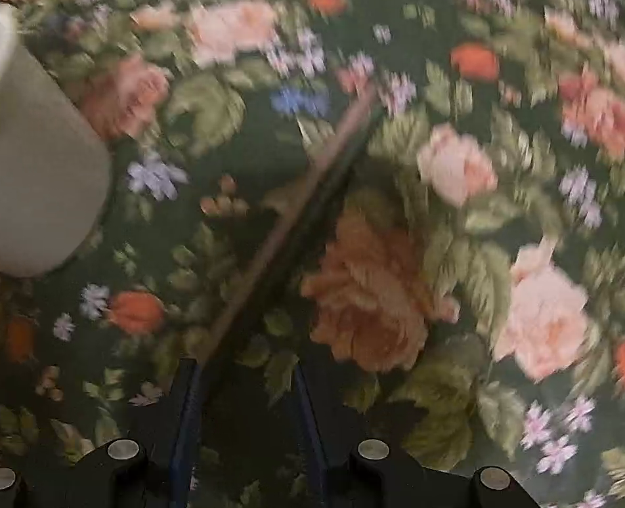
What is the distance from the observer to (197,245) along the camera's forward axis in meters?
0.157

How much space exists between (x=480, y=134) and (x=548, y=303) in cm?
7.9

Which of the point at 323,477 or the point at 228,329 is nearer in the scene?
the point at 323,477

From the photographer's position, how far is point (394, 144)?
0.169m

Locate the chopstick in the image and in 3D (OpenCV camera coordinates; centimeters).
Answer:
(293,220), at (-0.7, -1.3, 15.9)

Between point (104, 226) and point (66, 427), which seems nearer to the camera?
point (66, 427)

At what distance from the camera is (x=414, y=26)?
19.4 centimetres

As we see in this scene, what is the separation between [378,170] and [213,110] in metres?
0.082

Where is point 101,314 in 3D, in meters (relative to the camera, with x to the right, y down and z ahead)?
(-0.086, 0.025, 0.149)

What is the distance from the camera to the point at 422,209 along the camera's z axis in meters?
0.159

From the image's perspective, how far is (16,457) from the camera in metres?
0.128

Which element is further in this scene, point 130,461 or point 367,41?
point 367,41

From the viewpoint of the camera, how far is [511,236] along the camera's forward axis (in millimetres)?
151

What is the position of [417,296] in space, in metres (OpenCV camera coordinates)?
(0.040, 0.016, 0.148)

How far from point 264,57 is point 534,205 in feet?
0.476

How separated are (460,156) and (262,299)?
0.104 m

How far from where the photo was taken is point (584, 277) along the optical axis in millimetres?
140

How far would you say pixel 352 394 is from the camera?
5.40 inches
